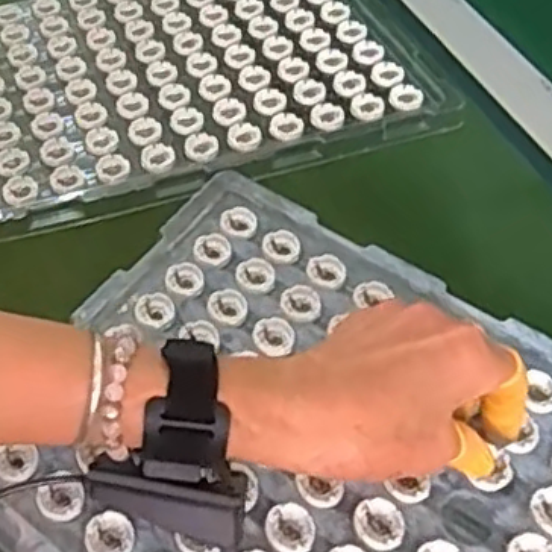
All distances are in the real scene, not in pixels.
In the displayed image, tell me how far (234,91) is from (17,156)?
0.541ft

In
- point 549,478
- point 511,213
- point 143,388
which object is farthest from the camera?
point 511,213

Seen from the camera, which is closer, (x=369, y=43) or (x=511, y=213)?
(x=511, y=213)

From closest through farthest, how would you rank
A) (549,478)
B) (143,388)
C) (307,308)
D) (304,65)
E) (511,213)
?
(143,388) → (549,478) → (307,308) → (511,213) → (304,65)

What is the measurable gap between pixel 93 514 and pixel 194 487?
0.199 ft

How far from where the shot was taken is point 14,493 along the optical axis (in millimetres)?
409

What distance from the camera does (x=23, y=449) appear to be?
42.5cm

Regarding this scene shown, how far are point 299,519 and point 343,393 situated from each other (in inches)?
3.39

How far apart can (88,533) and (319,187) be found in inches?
10.71

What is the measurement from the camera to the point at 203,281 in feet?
1.644

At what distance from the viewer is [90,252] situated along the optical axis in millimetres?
547

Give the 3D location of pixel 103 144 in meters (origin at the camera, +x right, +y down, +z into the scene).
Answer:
(-0.117, -0.089, 0.563)

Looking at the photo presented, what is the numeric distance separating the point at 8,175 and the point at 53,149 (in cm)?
3.8

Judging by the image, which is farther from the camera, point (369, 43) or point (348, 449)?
point (369, 43)

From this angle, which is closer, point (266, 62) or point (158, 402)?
point (158, 402)

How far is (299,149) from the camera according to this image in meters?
0.582

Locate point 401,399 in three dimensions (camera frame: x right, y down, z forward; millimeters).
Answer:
(50, 50, 374)

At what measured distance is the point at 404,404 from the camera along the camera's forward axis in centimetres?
37.5

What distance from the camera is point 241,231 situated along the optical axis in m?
0.528

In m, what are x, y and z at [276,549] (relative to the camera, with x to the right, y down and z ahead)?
(-0.002, 0.123, 0.414)

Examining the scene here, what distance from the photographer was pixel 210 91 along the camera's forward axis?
23.83 inches

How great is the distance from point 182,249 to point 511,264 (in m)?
0.207

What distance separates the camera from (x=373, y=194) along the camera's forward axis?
576mm
